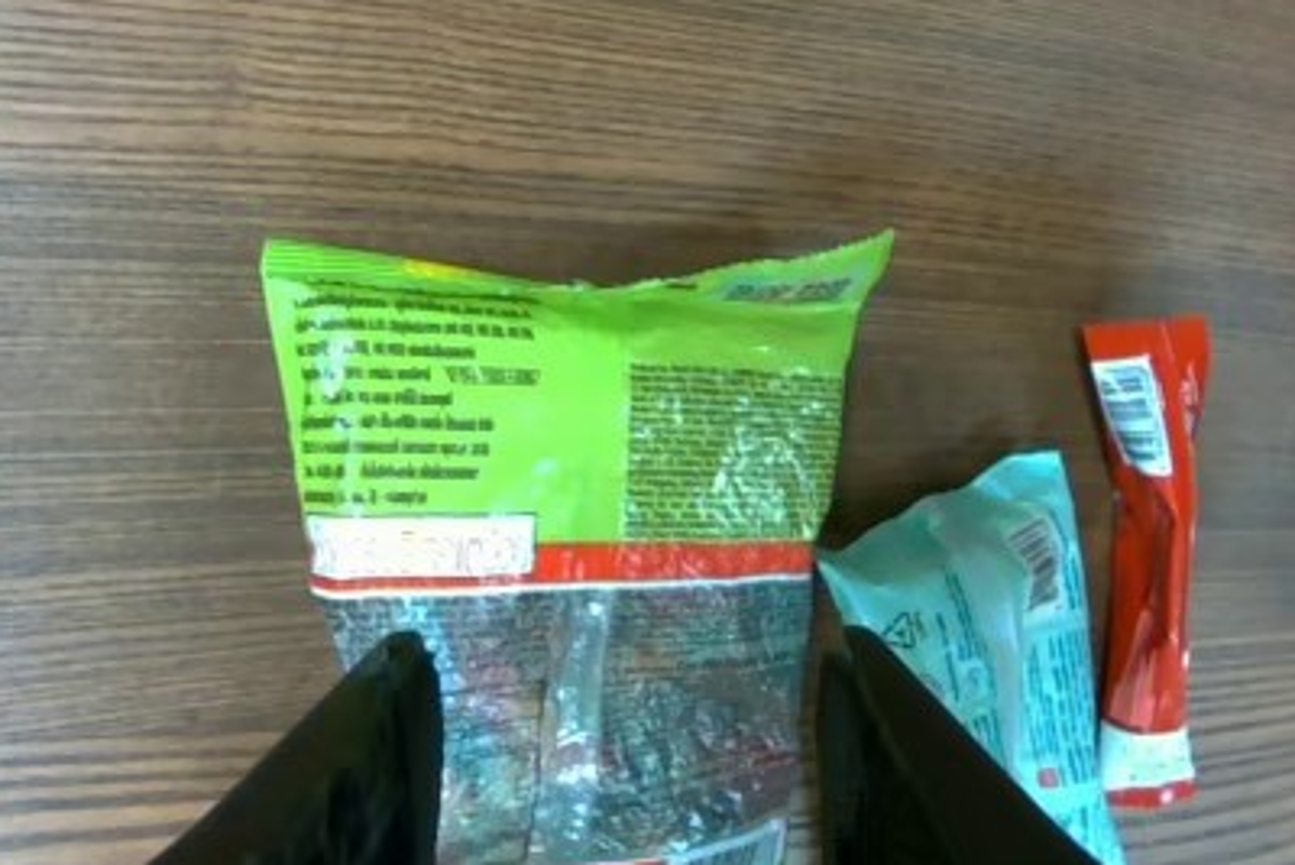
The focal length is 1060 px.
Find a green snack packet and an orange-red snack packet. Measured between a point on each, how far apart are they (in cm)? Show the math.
Green snack packet: at (564, 438), depth ≈ 22.2 cm
Orange-red snack packet: at (1147, 357), depth ≈ 28.7 cm
Offset across the image ≈ 15.6 cm
Depth offset = 28.7 - 22.2 = 6.5 cm
Straight-line distance = sqrt(offset across the image^2 + depth offset^2) = sqrt(15.6^2 + 6.5^2) = 16.9 cm
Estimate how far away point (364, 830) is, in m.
0.071
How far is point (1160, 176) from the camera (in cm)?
31.4
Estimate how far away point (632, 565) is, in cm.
22.8
